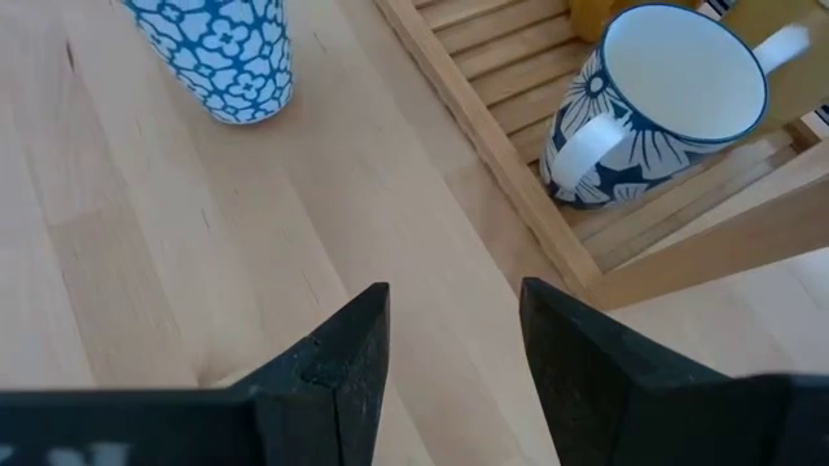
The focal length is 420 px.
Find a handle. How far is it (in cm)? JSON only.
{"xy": [602, 133], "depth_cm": 19.8}
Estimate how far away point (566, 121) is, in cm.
24.4
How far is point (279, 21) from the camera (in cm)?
22.5
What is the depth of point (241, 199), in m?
0.276
